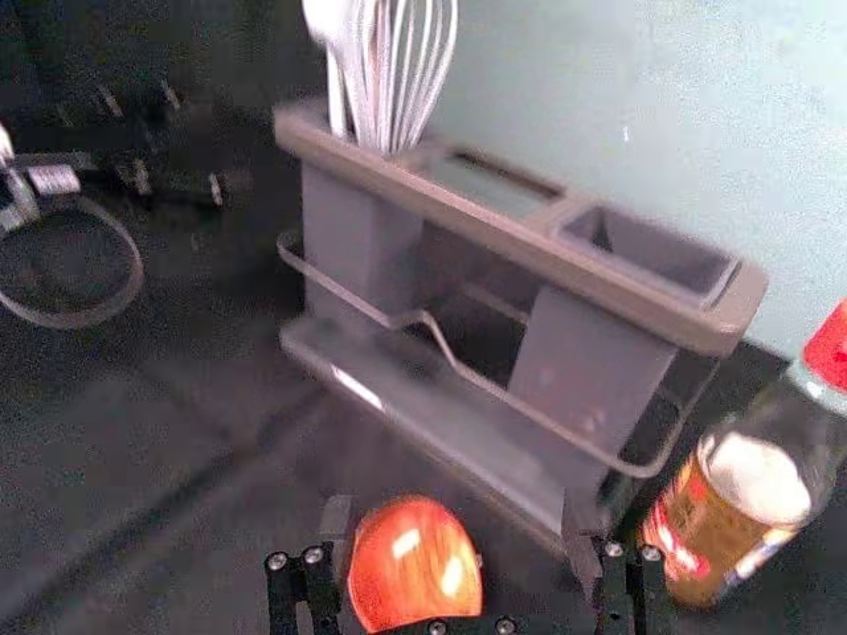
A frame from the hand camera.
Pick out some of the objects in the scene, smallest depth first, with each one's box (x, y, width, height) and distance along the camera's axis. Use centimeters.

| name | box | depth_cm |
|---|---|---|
| gray utensil holder | [275, 103, 491, 450] | 19.9 |
| bottle with red cap | [639, 300, 208, 306] | 20.1 |
| white spoon | [302, 0, 57, 138] | 23.0 |

